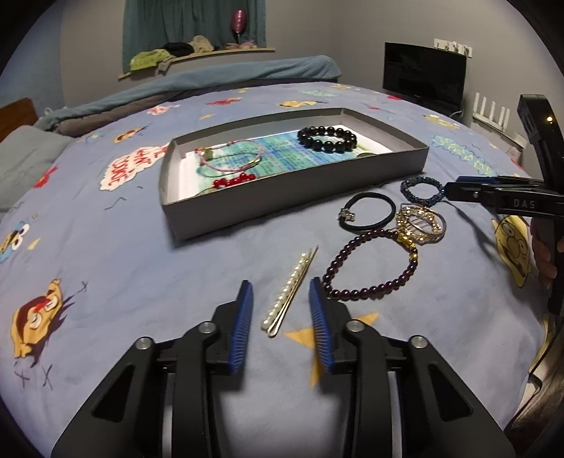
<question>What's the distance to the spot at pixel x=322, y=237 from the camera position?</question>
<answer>6.0 inches</answer>
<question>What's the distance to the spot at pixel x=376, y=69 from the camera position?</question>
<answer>54.3 inches</answer>
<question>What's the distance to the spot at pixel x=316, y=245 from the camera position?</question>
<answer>5.8 inches</answer>
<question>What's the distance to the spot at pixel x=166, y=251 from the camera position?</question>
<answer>6.0 inches</answer>
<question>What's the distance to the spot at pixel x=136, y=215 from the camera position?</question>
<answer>7.3 inches</answer>
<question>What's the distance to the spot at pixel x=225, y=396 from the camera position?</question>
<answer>3.1 inches</answer>
